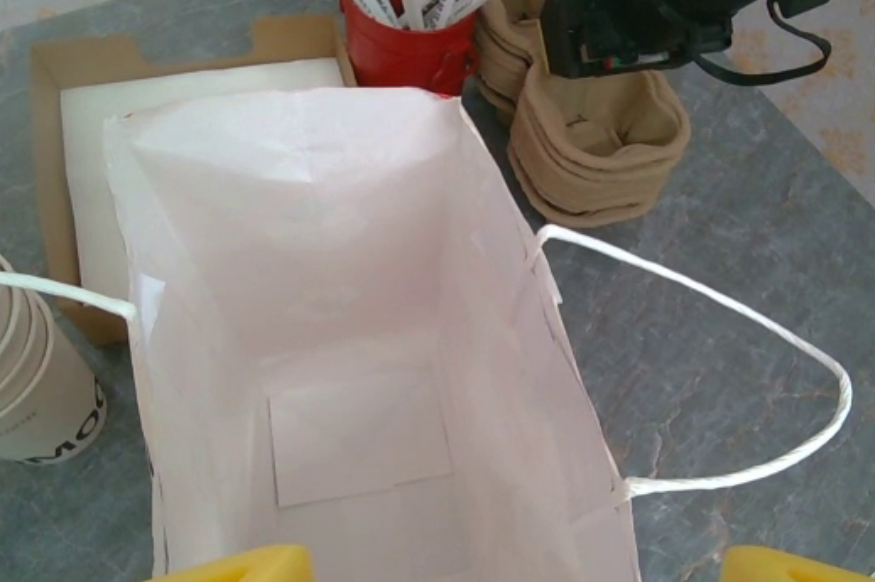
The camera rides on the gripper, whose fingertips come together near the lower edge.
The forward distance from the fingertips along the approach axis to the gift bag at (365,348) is 0.29 metres.
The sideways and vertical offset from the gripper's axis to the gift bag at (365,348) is 0.09 metres left and 0.12 metres down.
